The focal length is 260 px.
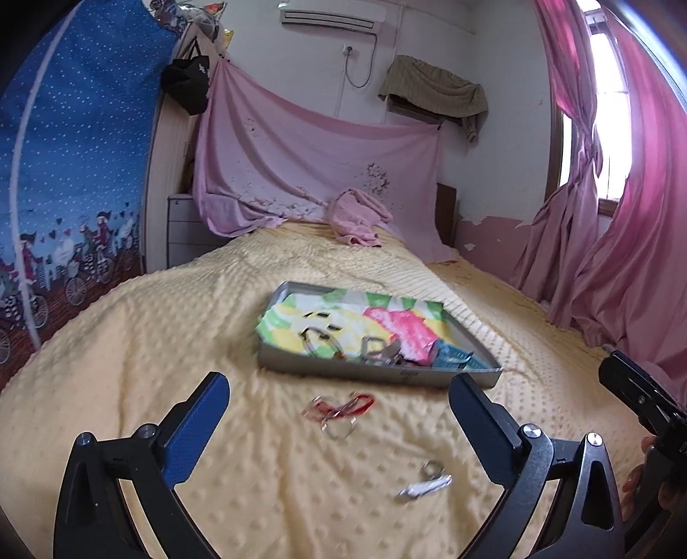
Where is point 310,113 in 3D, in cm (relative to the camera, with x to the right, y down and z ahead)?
(-19.7, -126.7, 146.8)

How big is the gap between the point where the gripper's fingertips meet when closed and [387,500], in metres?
0.142

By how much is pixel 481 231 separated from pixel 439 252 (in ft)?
1.221

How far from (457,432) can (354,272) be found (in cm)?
62.2

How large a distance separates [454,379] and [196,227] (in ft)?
4.928

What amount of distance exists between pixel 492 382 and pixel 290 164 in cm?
159.6

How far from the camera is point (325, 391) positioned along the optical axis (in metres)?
0.277

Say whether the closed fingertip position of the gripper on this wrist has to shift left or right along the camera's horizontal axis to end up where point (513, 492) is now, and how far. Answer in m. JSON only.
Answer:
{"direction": "right", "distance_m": 0.042}

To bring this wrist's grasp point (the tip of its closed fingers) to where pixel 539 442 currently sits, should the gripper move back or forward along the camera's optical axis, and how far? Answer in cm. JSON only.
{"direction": "back", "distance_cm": 7.6}

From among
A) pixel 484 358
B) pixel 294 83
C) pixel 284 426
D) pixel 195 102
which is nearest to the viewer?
pixel 284 426

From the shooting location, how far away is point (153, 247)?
3.786 ft

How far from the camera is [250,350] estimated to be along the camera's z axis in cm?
31.9

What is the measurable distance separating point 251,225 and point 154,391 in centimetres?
119.9

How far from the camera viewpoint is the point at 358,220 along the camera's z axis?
4.273ft

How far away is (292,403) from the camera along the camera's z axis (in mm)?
249

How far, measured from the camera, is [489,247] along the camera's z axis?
1.475 meters

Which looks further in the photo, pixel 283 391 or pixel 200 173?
pixel 200 173

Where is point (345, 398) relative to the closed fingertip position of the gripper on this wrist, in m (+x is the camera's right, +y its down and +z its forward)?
(0.006, 0.072, 0.142)

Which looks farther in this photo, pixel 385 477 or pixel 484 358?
pixel 484 358

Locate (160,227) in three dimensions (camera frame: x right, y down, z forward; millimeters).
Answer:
(-985, -397, 1173)

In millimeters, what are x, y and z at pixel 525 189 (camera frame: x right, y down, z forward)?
(1043, -618, 1122)

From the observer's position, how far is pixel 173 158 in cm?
111.0

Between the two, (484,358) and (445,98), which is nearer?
(484,358)

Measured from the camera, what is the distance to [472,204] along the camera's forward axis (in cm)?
165.9

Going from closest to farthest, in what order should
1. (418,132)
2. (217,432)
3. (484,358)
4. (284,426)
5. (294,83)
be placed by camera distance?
(217,432)
(284,426)
(484,358)
(294,83)
(418,132)

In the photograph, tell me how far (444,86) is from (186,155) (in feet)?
6.033

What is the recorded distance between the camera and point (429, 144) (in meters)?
1.640
